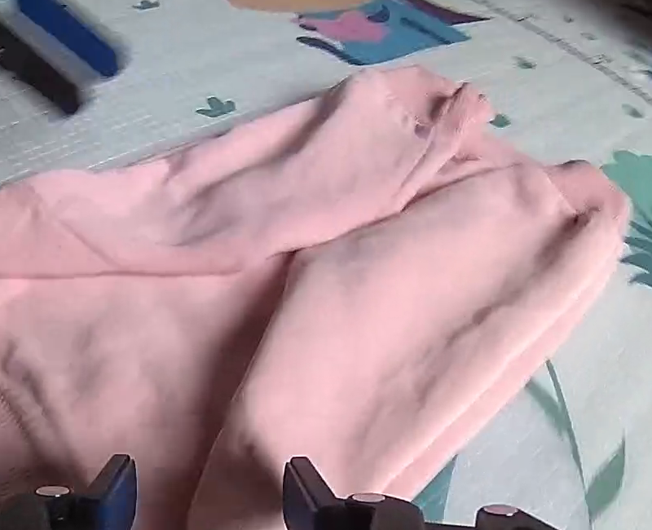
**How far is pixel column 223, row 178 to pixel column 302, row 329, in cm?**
About 10.9 cm.

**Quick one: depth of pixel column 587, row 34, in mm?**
About 670 mm.

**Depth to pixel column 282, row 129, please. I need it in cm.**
About 31.7 cm.

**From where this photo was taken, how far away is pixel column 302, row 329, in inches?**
About 8.3 in.

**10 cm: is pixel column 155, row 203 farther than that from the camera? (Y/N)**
Y.

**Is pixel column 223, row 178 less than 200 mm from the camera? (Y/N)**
N.

